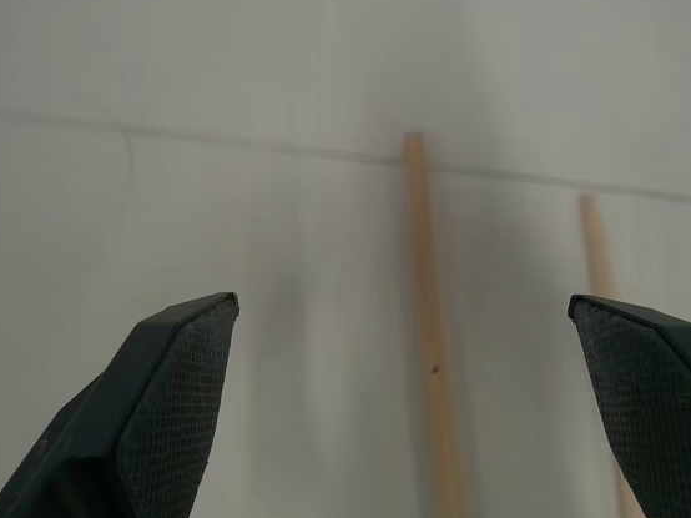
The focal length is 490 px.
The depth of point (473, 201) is 18 centimeters.
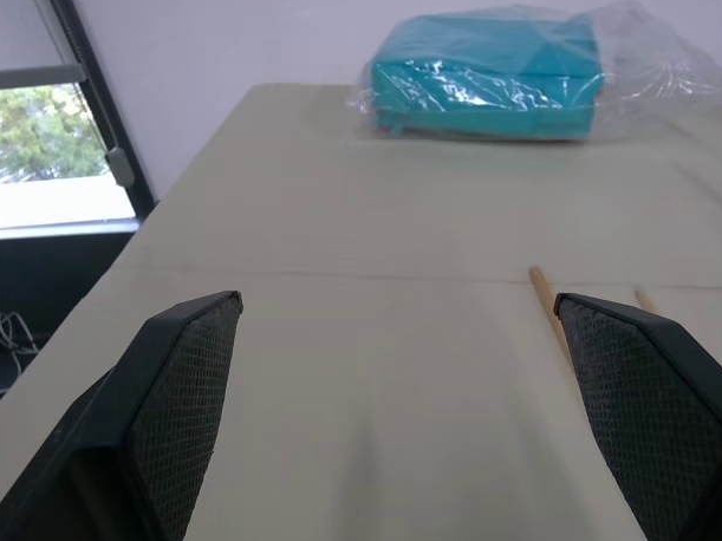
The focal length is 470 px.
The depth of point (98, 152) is 107 centimeters.
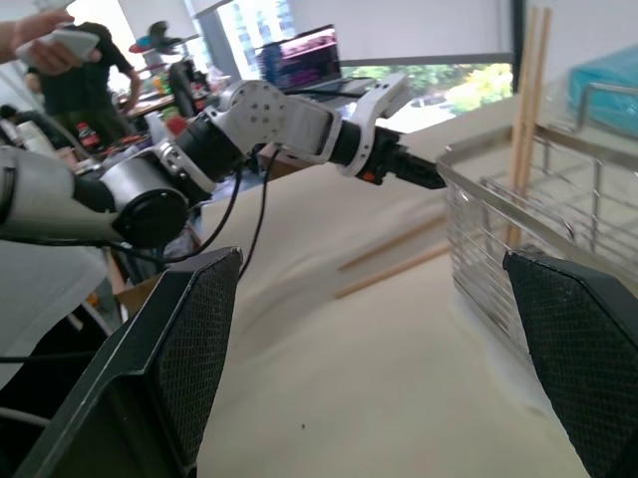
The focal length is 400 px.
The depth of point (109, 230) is 33 centimeters.
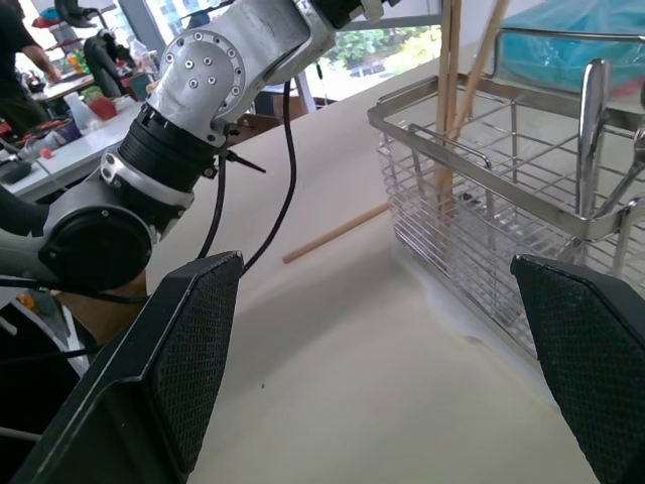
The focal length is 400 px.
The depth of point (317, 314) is 35 centimeters.
